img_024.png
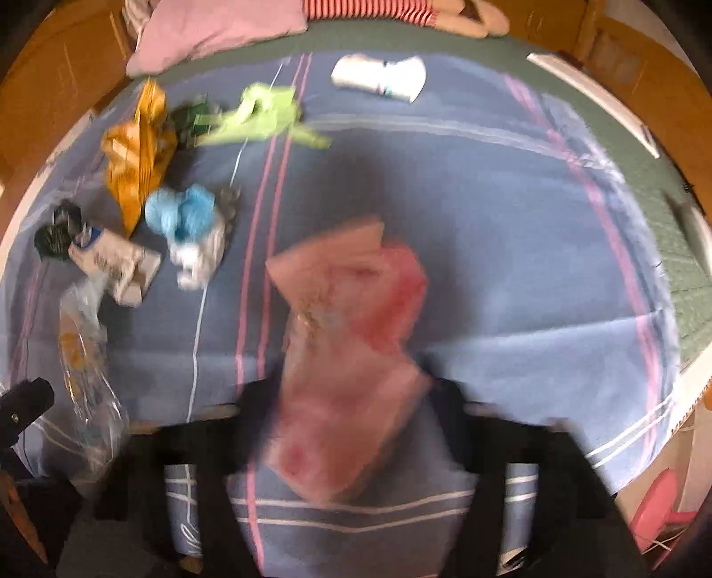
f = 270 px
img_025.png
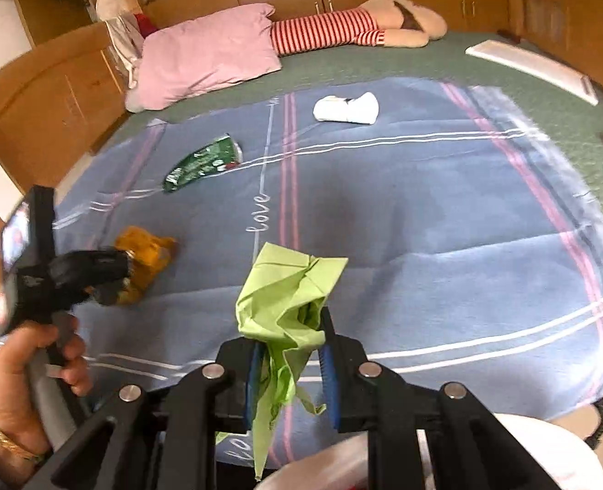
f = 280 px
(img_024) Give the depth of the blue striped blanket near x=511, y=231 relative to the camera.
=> 176 mm.
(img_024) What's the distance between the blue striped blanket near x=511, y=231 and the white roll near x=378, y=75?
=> 210 mm.
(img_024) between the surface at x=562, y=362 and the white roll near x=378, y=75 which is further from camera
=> The white roll near x=378, y=75.
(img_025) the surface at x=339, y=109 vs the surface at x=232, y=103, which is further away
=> The surface at x=232, y=103.
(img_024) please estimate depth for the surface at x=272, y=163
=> 205 mm.
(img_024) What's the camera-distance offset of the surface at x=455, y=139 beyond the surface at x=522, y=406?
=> 94 mm.
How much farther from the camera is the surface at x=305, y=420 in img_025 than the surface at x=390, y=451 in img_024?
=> 70 mm.
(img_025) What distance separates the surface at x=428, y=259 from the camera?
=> 250 mm.
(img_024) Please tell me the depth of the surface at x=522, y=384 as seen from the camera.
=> 131 mm.
